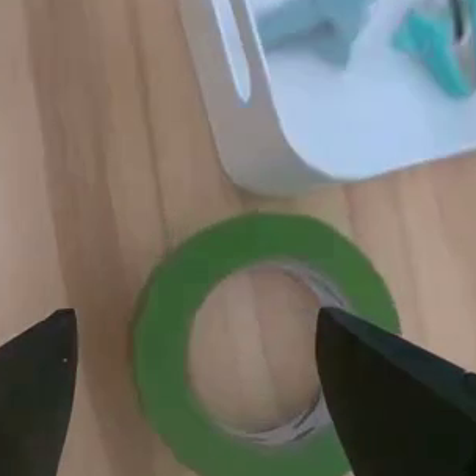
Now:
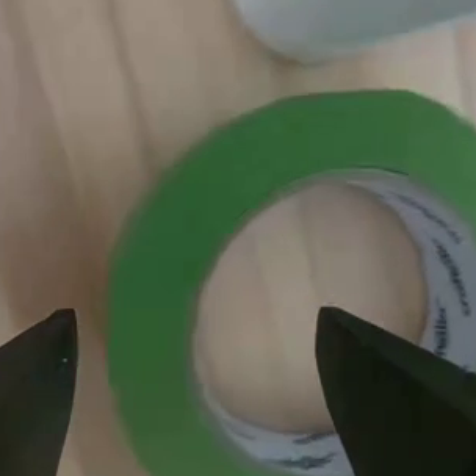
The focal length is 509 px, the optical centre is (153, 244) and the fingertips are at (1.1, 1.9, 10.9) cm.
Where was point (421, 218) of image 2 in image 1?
[324, 291]
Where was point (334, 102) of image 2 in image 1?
[272, 218]
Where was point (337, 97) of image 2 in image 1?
[273, 216]
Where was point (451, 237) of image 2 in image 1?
[340, 306]
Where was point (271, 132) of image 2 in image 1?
[237, 230]
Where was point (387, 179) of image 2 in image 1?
[303, 267]
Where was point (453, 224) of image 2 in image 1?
[340, 297]
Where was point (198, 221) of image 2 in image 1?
[196, 276]
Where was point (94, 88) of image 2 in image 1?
[138, 197]
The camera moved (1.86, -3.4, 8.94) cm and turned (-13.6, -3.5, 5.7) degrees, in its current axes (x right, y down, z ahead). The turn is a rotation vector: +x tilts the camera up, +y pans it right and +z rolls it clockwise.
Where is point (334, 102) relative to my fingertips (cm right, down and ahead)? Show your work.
In image 1: (272, 218)
Lens distortion: small
Corrected for the turn = (272, 218) rotated by (13.6, 3.5, -5.7) degrees = (302, 77)
Shift in x = 302 − 334 = -32 px
Pixels from centre = 302 − 153 = 149 px
Depth = (focal length × move right − pixels from centre × move ahead) / shift = (509 × 1.86 − 149 × 8.94) / (-32) = (946.74 − 1332.06) / (-32) = -385.32 / (-32) = 12.0 cm
Right of the camera = (x − centre x) × depth / focal length = (334 − 153) × 12.0 / 509 = 4.3 cm
Down from the camera = (y − centre y) × depth / focal length = (102 − 244) × 12.0 / 509 = -3.3 cm
From the fingertips = (right, down, depth) − fingertips = (4.3, -3.3, 12.0) − (1.1, 1.9, 10.9) = (3.2, -5.2, 1.1) cm
Would closing now pinch that exact spot? no
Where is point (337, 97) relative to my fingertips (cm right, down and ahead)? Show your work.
In image 1: (273, 216)
Lens distortion: small
Corrected for the turn = (273, 216) rotated by (13.6, 3.5, -5.7) degrees = (303, 75)
Shift in x = 303 − 337 = -34 px
Pixels from centre = 303 − 153 = 150 px
Depth = (focal length × move right − pixels from centre × move ahead) / shift = (509 × 1.86 − 150 × 8.94) / (-34) = (946.74 − 1341) / (-34) = -394.26 / (-34) = 11.6 cm
Right of the camera = (x − centre x) × depth / focal length = (337 − 153) × 11.6 / 509 = 4.2 cm
Down from the camera = (y − centre y) × depth / focal length = (97 − 244) × 11.6 / 509 = -3.4 cm
From the fingertips = (right, down, depth) − fingertips = (4.2, -3.4, 11.6) − (1.1, 1.9, 10.9) = (3.1, -5.3, 0.7) cm
Would closing now pinch that exact spot? no
